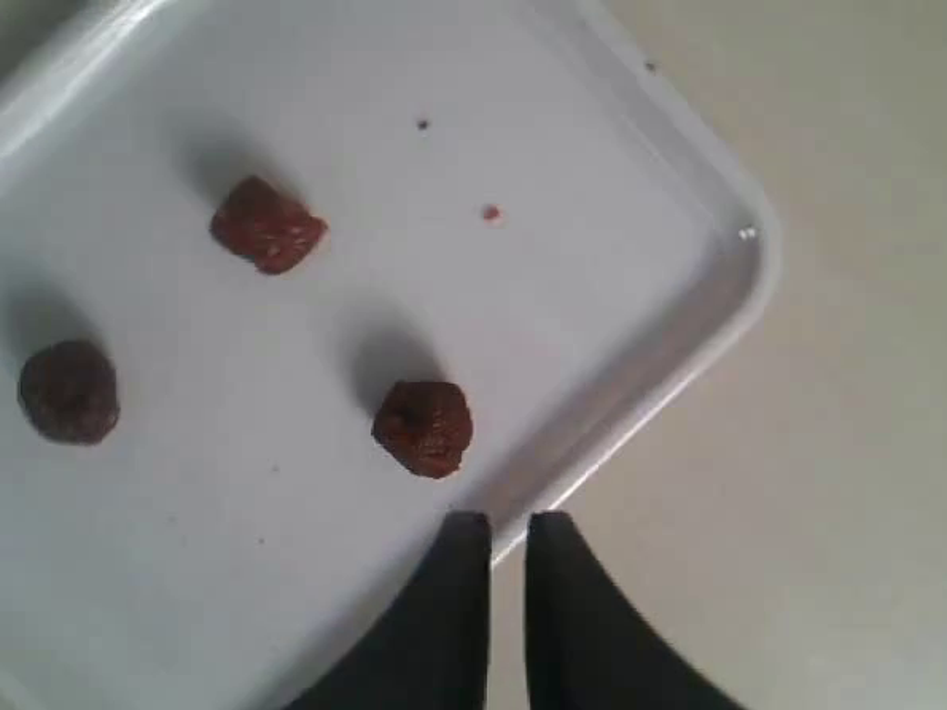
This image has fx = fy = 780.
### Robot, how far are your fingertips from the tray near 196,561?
I'd put it at 15.6 centimetres.

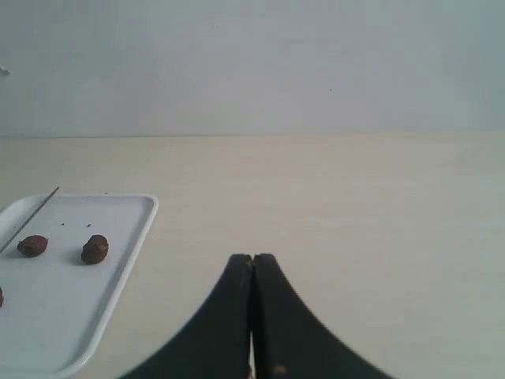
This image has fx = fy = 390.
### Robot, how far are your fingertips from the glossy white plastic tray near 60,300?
I'd put it at 32.1 centimetres.

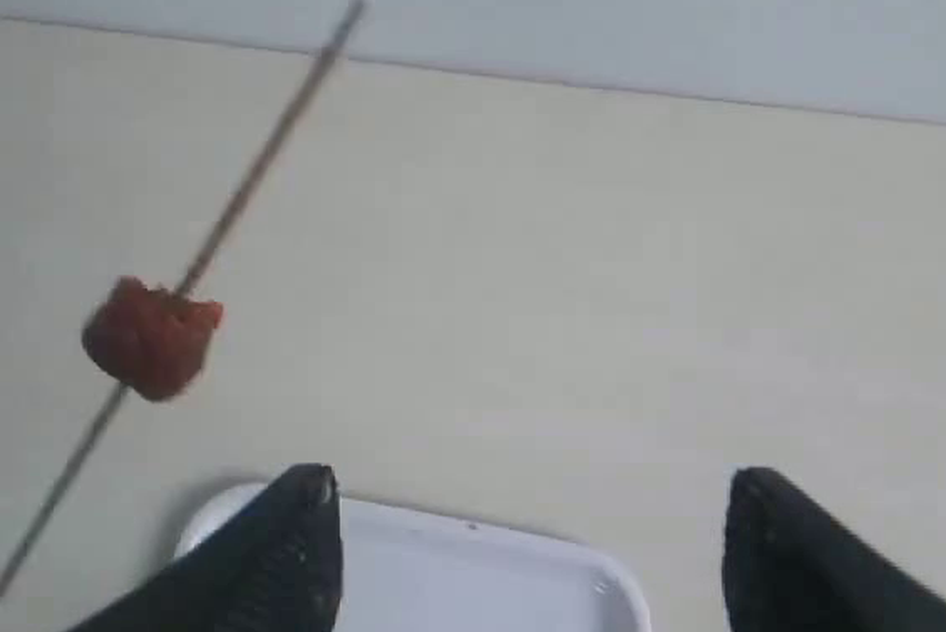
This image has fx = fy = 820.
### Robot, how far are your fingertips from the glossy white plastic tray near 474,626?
I'd put it at 23.4 centimetres.

